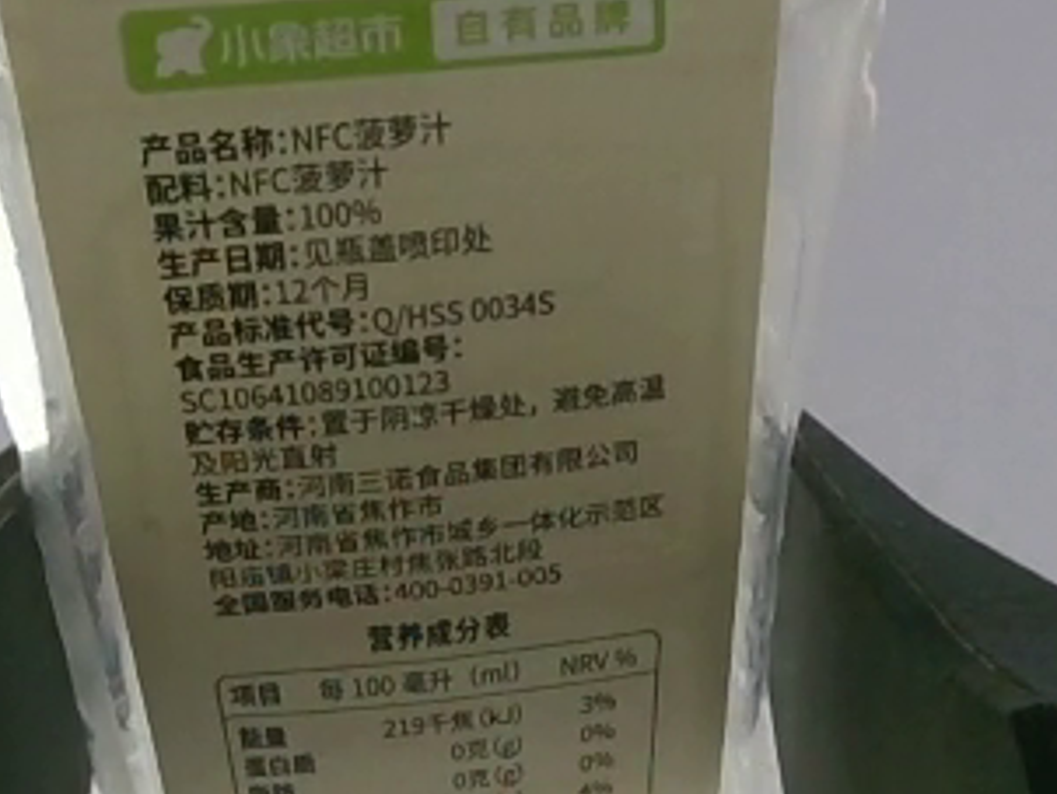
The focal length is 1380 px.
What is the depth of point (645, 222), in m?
0.10
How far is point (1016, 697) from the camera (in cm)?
7.4
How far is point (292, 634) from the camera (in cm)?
11.1
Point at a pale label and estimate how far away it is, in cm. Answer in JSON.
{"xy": [397, 159], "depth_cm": 9.5}
